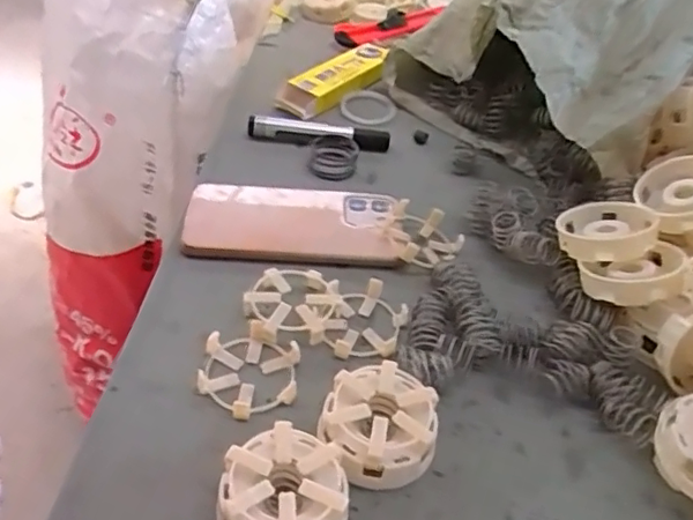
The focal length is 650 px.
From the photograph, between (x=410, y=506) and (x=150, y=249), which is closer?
(x=410, y=506)

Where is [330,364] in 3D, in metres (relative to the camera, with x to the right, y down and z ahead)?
(-0.010, 0.067, 0.420)

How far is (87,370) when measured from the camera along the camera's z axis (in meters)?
0.955

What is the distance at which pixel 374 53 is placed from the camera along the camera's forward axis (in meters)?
0.700

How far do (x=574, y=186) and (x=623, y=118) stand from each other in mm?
70

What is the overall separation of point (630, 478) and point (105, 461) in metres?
0.298

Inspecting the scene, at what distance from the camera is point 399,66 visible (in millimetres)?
691

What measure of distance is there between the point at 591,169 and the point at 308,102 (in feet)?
0.883

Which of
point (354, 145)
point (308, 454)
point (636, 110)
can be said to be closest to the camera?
point (308, 454)

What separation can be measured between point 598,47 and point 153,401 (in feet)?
1.484

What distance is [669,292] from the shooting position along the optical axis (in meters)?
0.423

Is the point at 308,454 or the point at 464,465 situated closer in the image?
the point at 308,454

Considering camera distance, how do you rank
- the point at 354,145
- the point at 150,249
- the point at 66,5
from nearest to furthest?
the point at 354,145
the point at 66,5
the point at 150,249

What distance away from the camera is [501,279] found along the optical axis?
1.657 feet

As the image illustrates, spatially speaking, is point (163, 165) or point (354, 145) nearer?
point (354, 145)

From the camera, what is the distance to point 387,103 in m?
0.667

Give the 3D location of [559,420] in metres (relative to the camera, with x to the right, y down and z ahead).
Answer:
(0.132, 0.099, 0.406)

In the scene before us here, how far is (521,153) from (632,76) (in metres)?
0.114

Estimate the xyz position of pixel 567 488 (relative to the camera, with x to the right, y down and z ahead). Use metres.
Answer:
(0.125, 0.129, 0.370)

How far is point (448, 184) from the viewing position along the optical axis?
1.903ft

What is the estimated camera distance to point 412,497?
36.1cm

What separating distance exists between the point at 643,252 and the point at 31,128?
1.929m

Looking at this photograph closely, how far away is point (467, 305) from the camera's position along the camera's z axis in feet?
1.450
